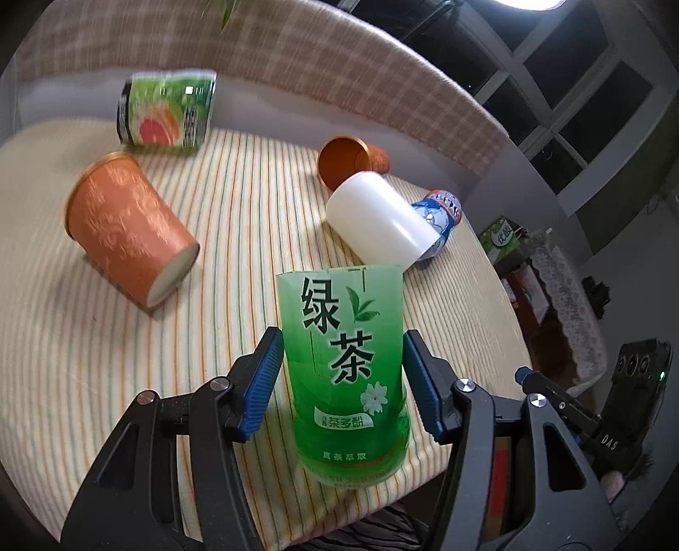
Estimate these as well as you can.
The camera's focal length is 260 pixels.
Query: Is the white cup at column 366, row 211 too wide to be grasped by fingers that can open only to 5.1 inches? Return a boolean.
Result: False
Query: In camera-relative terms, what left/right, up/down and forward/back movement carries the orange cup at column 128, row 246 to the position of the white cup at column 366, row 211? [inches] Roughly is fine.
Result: Right by 5 inches / up by 1 inch / forward by 5 inches
